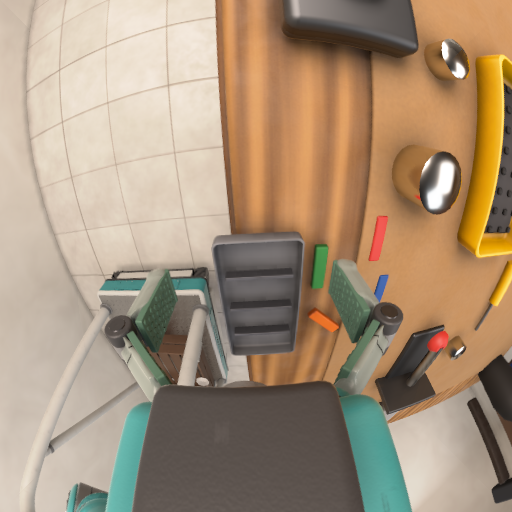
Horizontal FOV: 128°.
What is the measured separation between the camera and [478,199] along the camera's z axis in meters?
0.161

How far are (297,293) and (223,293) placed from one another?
0.250 ft

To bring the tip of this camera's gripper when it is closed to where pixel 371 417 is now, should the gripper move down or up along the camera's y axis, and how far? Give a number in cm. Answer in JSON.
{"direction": "down", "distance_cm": 2.4}

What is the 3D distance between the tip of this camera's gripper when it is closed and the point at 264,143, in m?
0.108

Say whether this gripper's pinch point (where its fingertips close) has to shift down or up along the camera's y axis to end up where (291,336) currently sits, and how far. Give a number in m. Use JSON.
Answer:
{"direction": "down", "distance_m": 0.087}

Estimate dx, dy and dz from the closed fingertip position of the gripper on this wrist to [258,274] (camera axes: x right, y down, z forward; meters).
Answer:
(0.005, 0.003, 0.078)

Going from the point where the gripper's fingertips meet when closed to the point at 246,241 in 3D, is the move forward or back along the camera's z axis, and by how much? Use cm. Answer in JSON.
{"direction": "forward", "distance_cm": 5.5}

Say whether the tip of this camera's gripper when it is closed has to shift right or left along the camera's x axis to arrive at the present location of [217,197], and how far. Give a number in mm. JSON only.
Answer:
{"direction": "left", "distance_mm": 165}

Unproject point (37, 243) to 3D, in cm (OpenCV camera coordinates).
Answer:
(-122.4, -7.0, 86.7)

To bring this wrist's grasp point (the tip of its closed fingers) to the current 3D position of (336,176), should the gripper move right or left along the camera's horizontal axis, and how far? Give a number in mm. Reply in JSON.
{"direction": "right", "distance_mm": 72}

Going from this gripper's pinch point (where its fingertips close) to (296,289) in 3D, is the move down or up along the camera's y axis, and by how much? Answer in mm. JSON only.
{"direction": "down", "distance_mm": 20}

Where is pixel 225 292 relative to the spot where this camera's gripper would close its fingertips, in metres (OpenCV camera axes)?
(-0.029, 0.023, 0.100)

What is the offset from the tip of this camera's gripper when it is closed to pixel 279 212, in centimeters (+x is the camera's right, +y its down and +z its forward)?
(2.3, -5.3, 6.1)

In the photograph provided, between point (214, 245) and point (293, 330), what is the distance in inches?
5.75

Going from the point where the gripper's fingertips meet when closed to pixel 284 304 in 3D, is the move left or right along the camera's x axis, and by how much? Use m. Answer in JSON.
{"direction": "right", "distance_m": 0.032}

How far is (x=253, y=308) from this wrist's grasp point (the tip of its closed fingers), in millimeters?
104

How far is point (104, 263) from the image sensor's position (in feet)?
3.675

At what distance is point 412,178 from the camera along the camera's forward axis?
14.3cm

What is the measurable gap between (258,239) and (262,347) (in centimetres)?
15.8

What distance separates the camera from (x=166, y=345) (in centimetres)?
100.4
